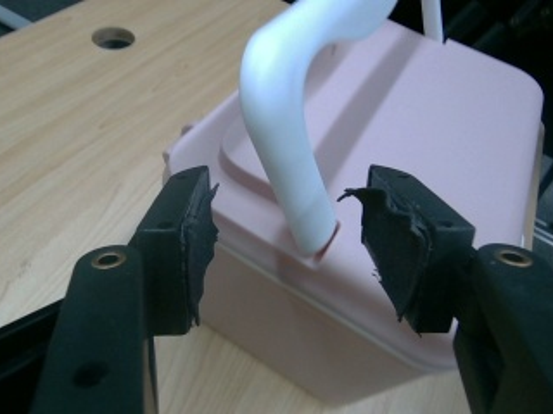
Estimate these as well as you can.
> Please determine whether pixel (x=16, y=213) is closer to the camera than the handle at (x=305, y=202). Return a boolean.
False
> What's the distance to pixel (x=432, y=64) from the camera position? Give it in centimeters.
Roughly 24.9 cm
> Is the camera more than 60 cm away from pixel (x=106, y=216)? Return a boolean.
False
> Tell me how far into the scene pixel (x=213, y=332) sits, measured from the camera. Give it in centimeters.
Roughly 26.5 cm
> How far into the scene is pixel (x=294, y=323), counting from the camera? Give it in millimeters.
Roughly 187 mm
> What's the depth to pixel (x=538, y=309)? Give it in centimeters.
Roughly 6.2 cm
